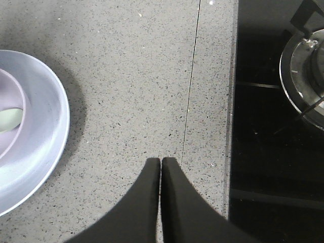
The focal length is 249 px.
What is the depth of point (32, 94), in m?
0.342
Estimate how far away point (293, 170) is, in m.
0.302
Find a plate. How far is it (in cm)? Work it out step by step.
Location: (46, 127)
Edge pixels: (34, 57), (34, 192)
Span in the image = 192 - 57 = 135 px
True span: about 17.4 cm
Depth = focal length * true span / span in the image = 249 * 17.4 / 135 = 32.1 cm
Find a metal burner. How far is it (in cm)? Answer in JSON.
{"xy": [306, 76], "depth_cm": 33.3}
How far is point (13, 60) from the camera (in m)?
0.344
